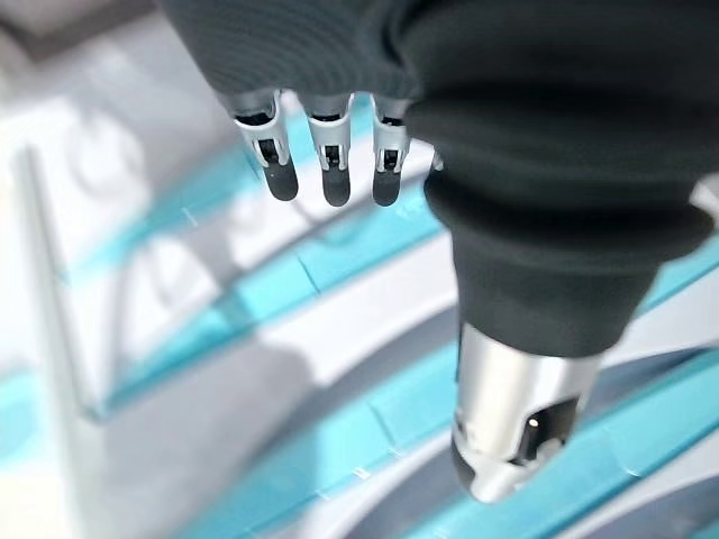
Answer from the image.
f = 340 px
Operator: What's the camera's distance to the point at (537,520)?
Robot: 0.156 m
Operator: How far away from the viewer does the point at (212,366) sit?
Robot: 0.216 m
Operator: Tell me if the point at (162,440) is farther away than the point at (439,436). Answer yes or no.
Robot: yes
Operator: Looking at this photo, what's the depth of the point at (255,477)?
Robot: 0.188 m
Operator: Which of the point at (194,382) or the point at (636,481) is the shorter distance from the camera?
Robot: the point at (636,481)
